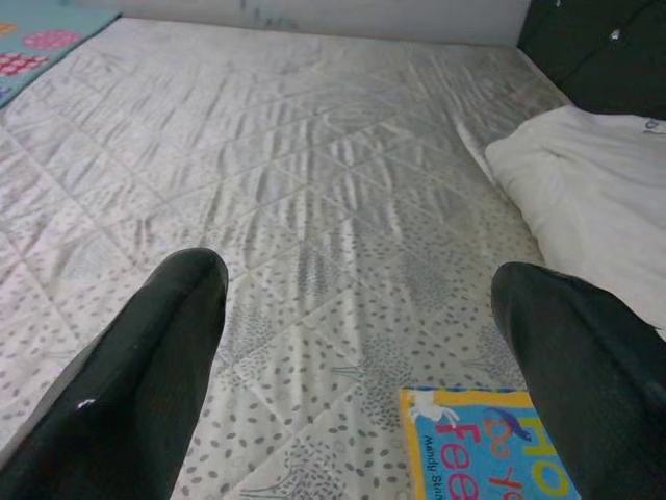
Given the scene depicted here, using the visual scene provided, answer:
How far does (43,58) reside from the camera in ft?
3.215

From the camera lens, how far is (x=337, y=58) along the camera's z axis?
1.127m

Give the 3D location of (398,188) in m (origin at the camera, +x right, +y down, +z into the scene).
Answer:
(0.103, -0.104, 0.716)

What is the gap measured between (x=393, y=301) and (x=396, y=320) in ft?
0.094

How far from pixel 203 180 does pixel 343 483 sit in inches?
19.57

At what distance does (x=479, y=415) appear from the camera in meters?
0.426

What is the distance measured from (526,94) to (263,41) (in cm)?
72.0

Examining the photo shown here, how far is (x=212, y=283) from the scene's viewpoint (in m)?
0.092

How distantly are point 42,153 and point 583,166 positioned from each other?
0.842 meters

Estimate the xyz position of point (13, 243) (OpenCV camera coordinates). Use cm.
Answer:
(-42.8, -0.8, 55.4)

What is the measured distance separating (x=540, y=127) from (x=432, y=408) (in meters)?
0.497

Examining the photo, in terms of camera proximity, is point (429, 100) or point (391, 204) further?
point (429, 100)

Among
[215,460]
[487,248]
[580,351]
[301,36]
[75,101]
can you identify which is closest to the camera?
[580,351]

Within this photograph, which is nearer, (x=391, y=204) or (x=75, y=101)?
(x=391, y=204)

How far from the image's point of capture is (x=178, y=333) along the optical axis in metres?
0.072

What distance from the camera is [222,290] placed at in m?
0.099

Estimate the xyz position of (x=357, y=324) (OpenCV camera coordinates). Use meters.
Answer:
(0.024, 0.089, 0.499)

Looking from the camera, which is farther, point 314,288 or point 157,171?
point 157,171

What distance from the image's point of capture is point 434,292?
55.1 cm

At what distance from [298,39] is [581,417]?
4.351 ft

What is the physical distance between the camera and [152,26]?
120.5 centimetres

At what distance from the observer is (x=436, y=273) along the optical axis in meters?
0.578

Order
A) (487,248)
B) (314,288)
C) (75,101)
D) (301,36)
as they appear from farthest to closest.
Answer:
(301,36) → (75,101) → (487,248) → (314,288)
